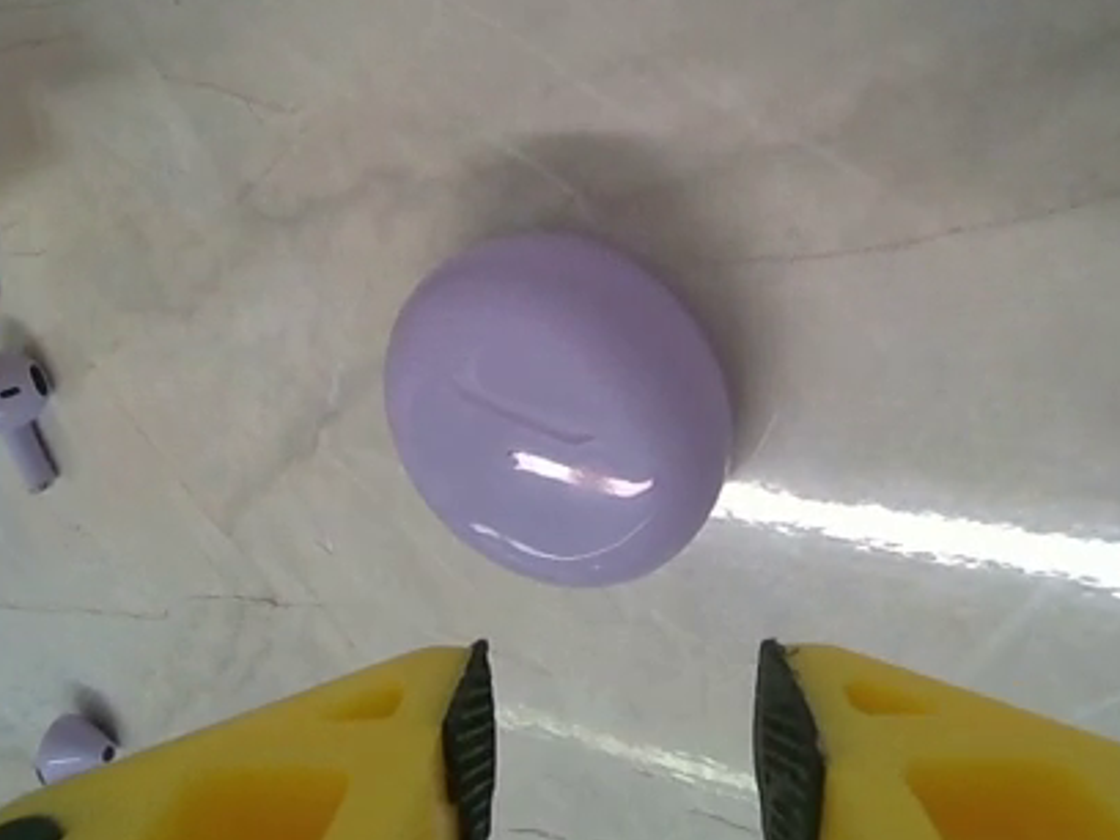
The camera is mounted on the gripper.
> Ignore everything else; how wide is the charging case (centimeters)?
Approximately 4.7 centimetres.
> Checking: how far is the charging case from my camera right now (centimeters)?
About 13.2 centimetres from the camera.
